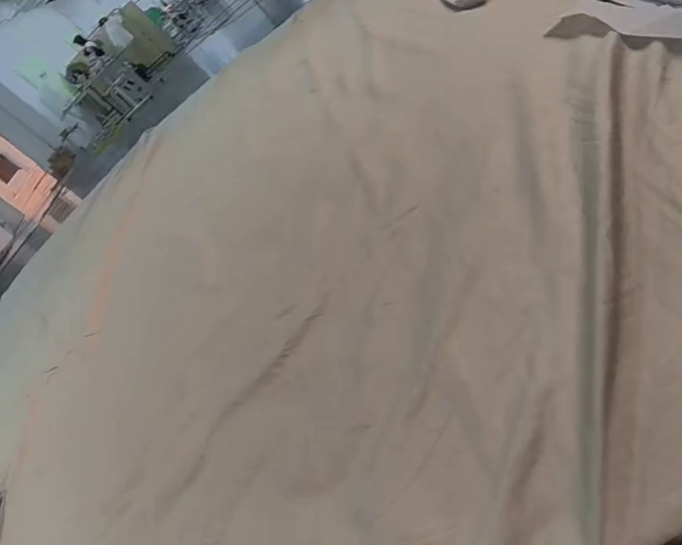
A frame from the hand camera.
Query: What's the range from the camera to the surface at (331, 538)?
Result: About 18.7 centimetres
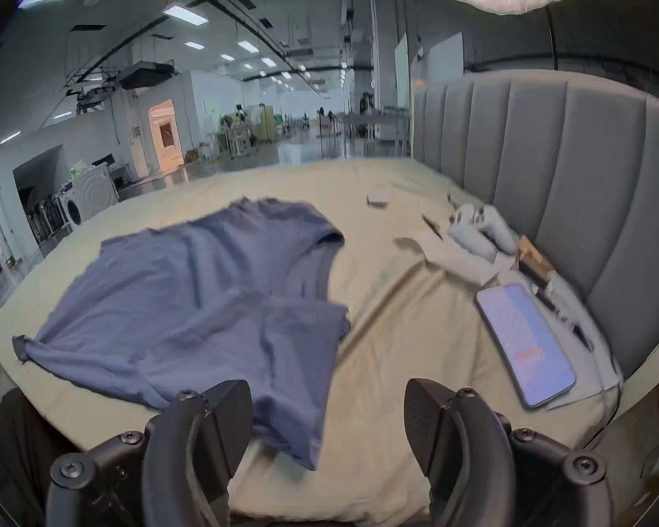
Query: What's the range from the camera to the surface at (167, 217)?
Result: About 59.0 centimetres
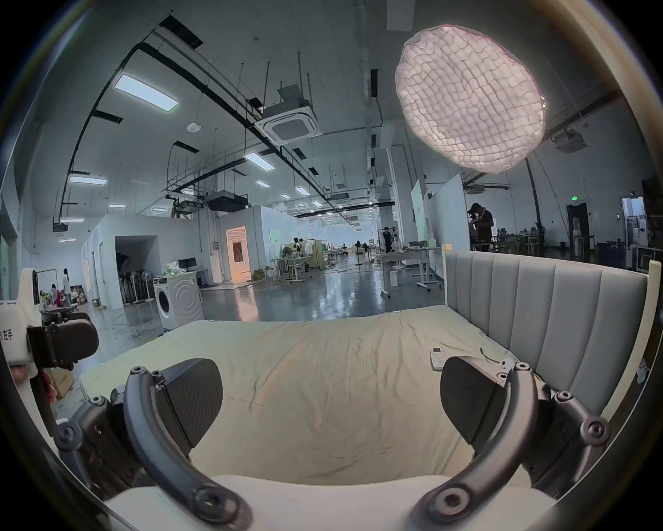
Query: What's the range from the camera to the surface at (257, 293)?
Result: About 494.8 centimetres
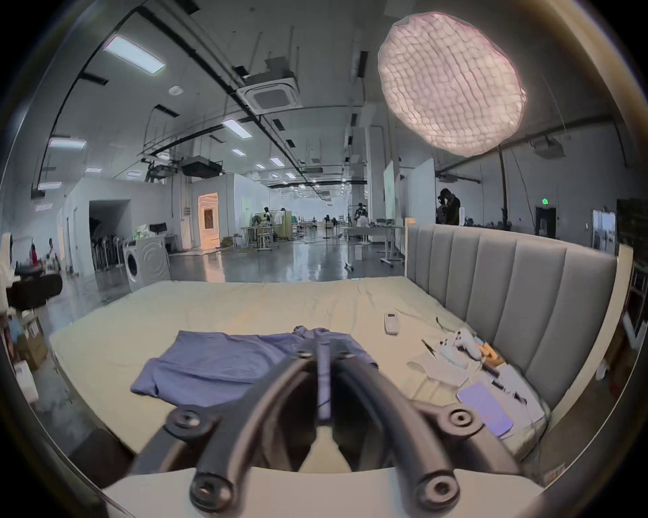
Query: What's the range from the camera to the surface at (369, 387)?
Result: About 6.3 centimetres
